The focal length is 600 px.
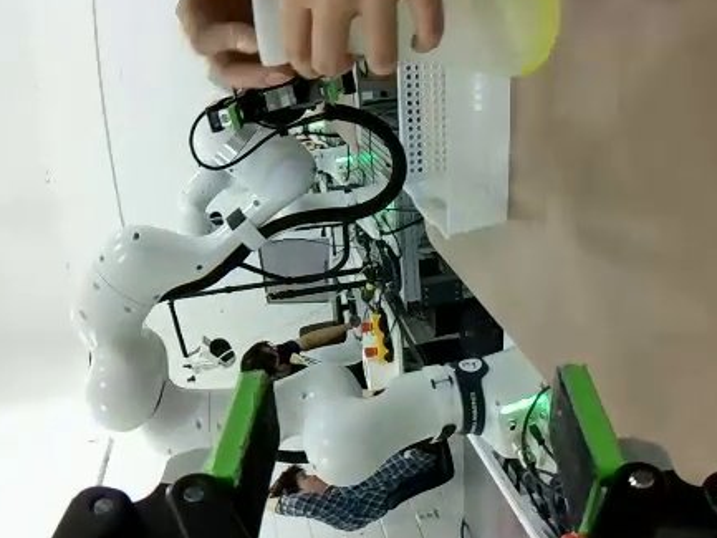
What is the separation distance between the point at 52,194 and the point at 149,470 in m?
2.013

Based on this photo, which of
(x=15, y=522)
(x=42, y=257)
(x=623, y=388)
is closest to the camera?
(x=623, y=388)

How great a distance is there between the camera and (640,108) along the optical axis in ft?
1.264

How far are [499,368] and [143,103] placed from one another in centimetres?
362.1

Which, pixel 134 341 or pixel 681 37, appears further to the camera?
pixel 134 341

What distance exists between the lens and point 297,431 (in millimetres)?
890

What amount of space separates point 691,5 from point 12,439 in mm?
4128

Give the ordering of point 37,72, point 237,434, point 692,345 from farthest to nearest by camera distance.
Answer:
point 37,72 > point 692,345 > point 237,434

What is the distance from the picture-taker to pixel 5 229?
3.793 meters

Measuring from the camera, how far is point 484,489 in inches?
47.21

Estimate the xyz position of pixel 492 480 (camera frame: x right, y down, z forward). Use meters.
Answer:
(0.267, 0.434, 1.141)

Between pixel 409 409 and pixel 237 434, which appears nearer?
pixel 237 434

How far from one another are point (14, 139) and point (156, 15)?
131.7cm

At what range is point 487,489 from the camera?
1181 mm

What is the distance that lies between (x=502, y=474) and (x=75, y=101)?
147.73 inches

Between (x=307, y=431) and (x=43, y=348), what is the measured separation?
409.5 centimetres

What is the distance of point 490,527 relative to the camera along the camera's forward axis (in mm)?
1175

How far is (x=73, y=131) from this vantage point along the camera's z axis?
12.287ft

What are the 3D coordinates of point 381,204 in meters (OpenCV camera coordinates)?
(0.031, -0.086, 0.796)

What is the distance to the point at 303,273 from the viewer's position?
2522 mm

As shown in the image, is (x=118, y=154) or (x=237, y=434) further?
(x=118, y=154)

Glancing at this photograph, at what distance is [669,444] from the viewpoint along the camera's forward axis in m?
0.399

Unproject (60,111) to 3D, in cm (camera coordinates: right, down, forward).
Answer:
(-206.9, -105.0, 366.2)
